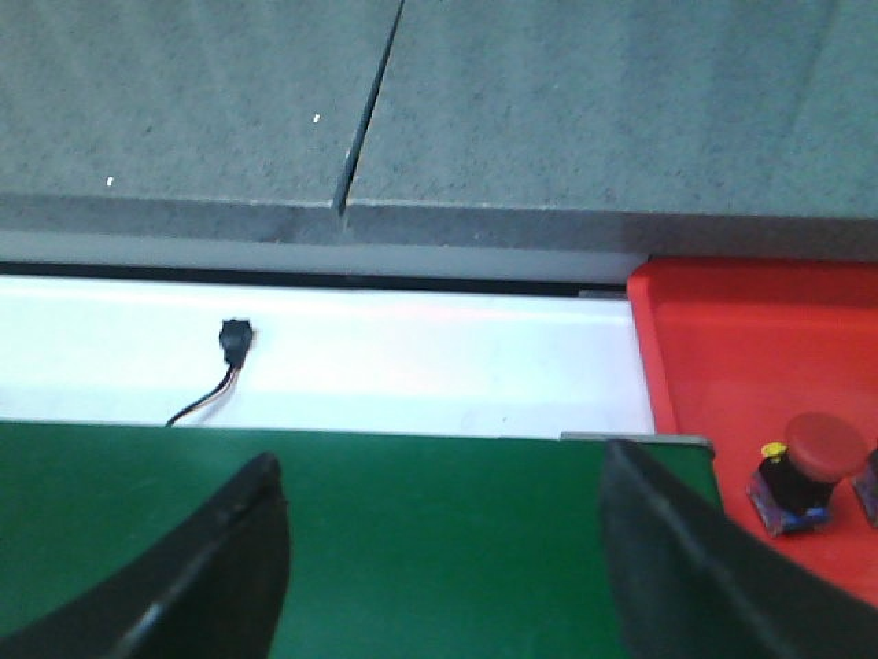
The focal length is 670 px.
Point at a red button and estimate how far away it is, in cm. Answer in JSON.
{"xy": [827, 449], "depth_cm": 34.0}
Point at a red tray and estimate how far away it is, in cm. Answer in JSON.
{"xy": [751, 343], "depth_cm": 48.4}
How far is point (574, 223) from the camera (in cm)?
45.6
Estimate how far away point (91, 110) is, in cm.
55.1
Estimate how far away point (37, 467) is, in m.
0.36
